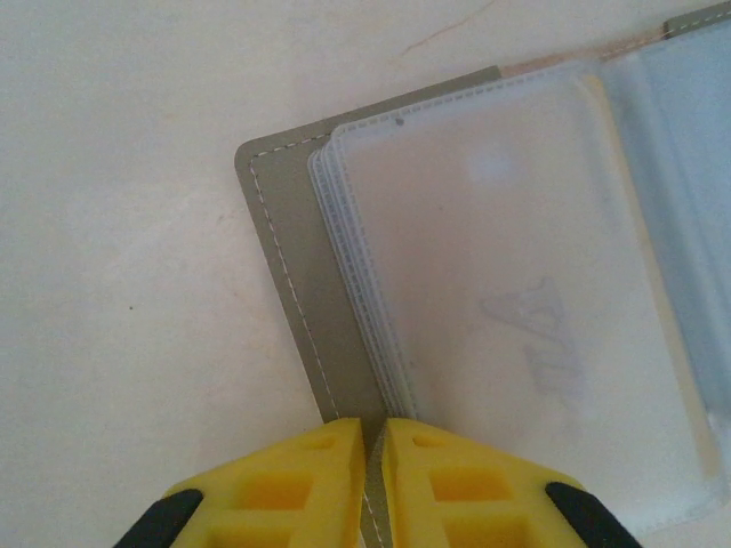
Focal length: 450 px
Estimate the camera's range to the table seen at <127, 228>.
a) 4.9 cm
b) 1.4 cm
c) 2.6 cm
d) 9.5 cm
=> d
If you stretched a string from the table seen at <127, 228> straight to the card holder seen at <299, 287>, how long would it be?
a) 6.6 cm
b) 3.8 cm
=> b
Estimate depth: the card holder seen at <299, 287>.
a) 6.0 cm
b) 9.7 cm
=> b
